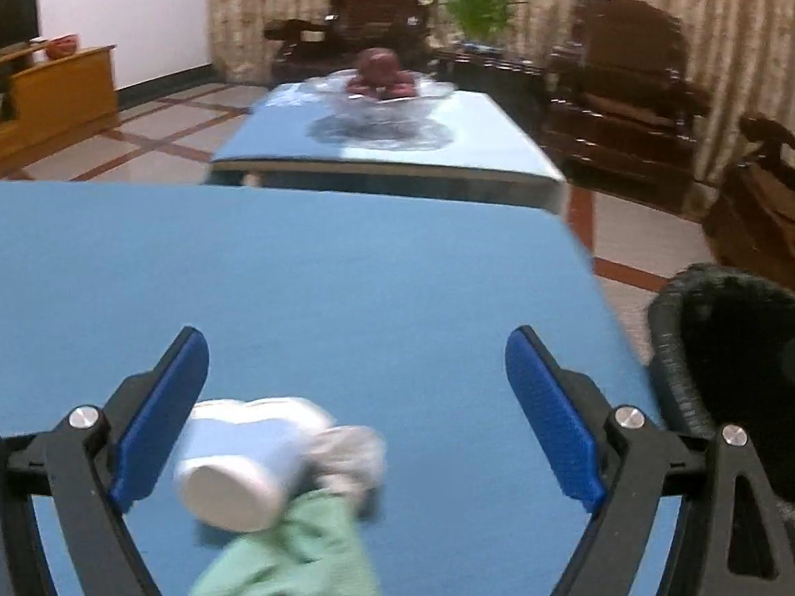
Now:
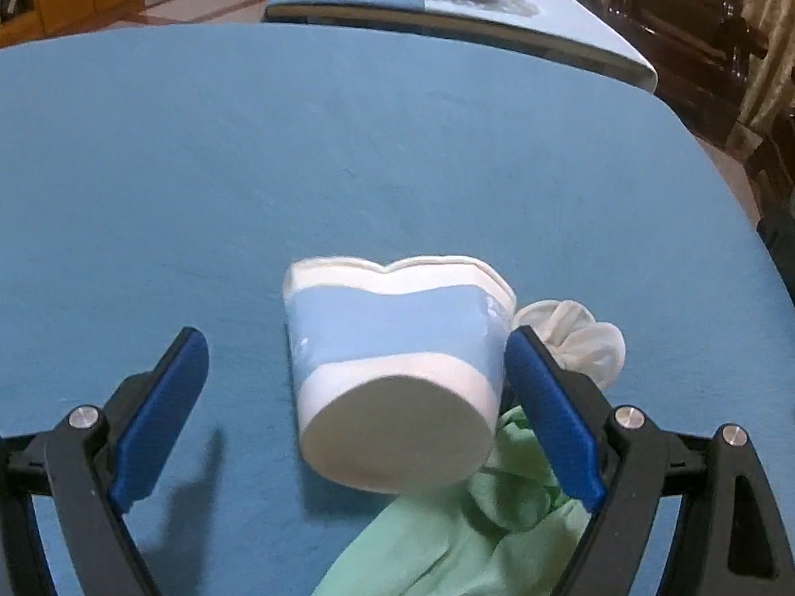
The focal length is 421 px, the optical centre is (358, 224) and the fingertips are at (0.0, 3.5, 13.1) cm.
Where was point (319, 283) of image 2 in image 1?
[200, 417]
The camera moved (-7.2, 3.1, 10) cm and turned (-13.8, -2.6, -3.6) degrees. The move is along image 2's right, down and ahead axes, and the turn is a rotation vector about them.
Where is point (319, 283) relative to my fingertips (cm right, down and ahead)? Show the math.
In image 1: (200, 417)
Lens distortion: too large to triangulate
Estimated depth: about 13.7 cm
Right of the camera = (x - centre x) * depth / focal length = (319 - 358) * 13.7 / 421 = -1.3 cm
Down from the camera = (y - centre y) * depth / focal length = (283 - 224) * 13.7 / 421 = 1.9 cm
Offset = (right, down, depth) - fingertips = (-1.3, 1.9, 13.7) - (0.0, 3.5, 13.1) = (-1.3, -1.6, 0.6) cm
Between the fingers? maybe
